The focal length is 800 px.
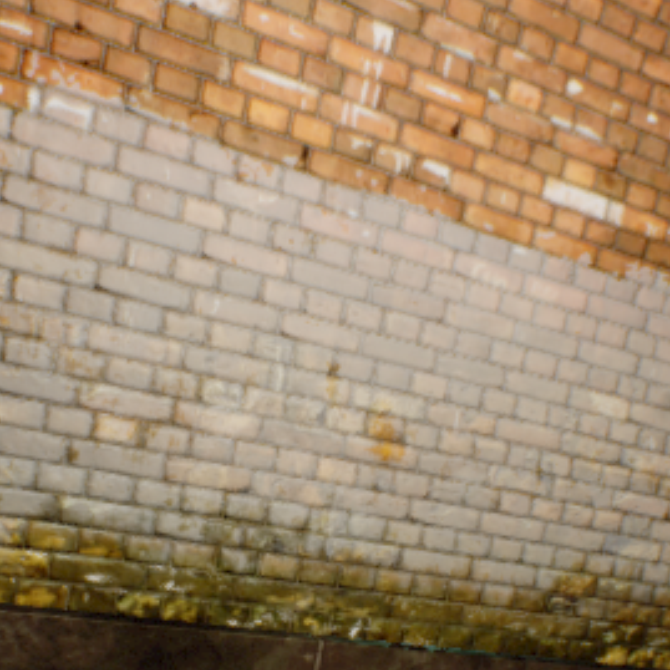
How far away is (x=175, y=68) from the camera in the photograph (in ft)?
9.02

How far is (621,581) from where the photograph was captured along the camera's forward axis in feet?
10.8

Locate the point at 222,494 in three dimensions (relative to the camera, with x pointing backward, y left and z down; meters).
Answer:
(-2.65, 0.38, 0.55)

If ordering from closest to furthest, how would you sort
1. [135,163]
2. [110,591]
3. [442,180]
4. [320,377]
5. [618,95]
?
[110,591] < [135,163] < [320,377] < [442,180] < [618,95]

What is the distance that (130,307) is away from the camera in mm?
2607

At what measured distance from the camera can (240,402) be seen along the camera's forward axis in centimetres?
271

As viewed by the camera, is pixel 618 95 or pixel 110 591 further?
pixel 618 95

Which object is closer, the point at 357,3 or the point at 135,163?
the point at 135,163

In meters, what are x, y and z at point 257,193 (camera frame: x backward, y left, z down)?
(-2.82, 0.26, -0.44)

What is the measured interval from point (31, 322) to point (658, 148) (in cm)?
254

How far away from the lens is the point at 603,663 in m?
3.20

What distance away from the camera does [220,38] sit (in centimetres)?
281

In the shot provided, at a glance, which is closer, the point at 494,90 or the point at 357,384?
the point at 357,384

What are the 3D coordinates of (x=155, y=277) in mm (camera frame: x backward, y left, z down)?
(-2651, 582, -162)

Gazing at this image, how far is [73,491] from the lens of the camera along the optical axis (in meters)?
2.45

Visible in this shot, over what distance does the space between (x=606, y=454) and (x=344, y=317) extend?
4.22 ft

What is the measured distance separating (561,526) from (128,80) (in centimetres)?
226

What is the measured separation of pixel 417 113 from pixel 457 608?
1.82m

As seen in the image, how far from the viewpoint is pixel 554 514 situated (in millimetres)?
3187

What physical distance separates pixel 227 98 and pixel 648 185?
68.9 inches

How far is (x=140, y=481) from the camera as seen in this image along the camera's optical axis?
2.54 m

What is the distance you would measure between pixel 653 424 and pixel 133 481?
2194 millimetres

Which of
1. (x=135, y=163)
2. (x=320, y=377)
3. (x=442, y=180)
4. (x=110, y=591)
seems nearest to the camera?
(x=110, y=591)
